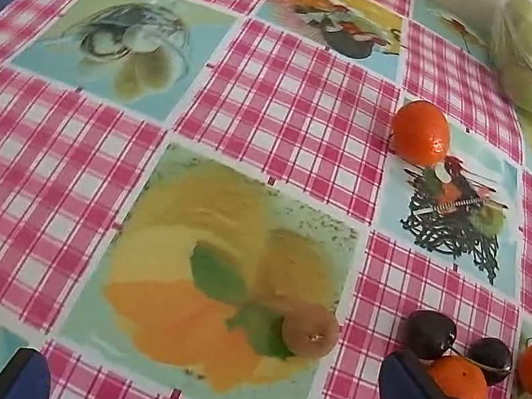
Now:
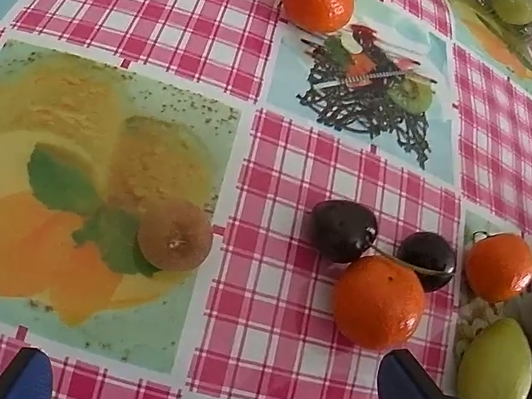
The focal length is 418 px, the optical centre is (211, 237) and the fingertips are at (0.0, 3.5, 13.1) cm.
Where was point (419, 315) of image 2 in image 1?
out of view
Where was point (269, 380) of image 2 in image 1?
out of view
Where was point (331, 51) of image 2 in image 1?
[427, 181]
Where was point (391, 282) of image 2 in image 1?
[464, 376]
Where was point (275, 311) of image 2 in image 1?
[373, 395]
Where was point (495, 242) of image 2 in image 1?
out of view
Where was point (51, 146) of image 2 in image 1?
[210, 245]
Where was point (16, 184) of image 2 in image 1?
[180, 273]
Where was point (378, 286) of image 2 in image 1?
[453, 379]
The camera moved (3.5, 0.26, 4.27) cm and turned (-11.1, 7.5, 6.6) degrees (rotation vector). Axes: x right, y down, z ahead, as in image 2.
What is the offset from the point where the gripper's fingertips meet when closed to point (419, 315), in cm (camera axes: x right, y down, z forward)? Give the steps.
Match in image 1: out of view, so can't triangulate
Estimated depth: about 14.4 cm
Right of the camera: about 7.9 cm
Down from the camera: about 3.0 cm
From the fingertips = (right, down, depth) - fingertips = (7.9, 3.0, 14.4) - (0.0, 3.5, 13.1) = (7.9, -0.5, 1.3) cm
Would closing now pinch that exact spot? no
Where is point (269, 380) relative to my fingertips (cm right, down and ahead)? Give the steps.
Match in image 1: out of view, so can't triangulate
Estimated depth: about 15.1 cm
Right of the camera: about 2.2 cm
Down from the camera: about 5.4 cm
From the fingertips = (right, down, depth) - fingertips = (2.2, 5.4, 15.1) - (0.0, 3.5, 13.1) = (2.2, 1.9, 2.0) cm
Would closing now pinch that exact spot? no
